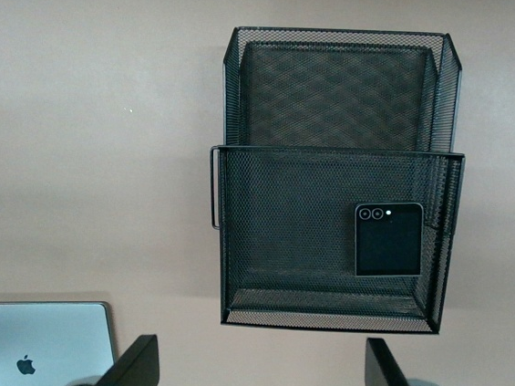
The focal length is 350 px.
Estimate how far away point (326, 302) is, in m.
0.446
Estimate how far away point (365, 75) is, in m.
0.477
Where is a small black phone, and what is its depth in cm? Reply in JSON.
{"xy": [388, 227], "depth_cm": 37.6}
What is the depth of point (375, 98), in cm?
48.4
